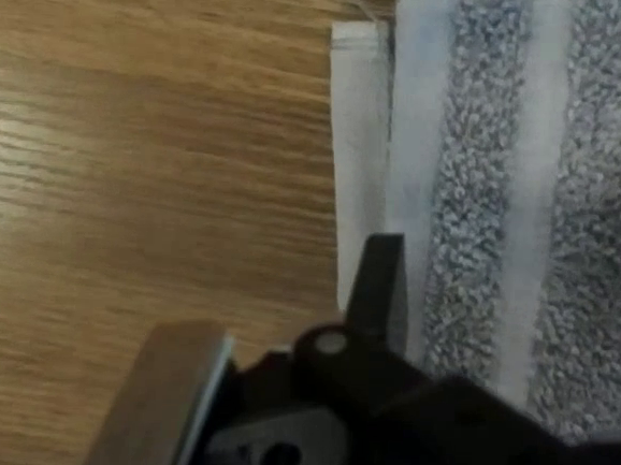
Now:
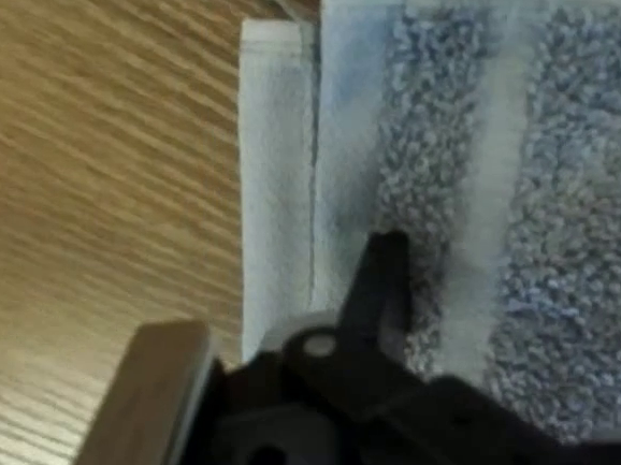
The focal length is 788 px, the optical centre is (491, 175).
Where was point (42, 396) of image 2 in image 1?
out of view
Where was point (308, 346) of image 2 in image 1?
on the gripper
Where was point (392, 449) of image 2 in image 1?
on the gripper
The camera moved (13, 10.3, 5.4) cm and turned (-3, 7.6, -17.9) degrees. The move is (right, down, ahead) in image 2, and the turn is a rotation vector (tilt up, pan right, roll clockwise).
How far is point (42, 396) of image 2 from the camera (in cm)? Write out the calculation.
In image 1: out of view, so can't triangulate
Estimated depth ~ 17.1 cm
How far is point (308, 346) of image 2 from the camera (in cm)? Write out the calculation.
In image 1: it moves with the camera, so can't triangulate
Estimated depth ~ 11.2 cm
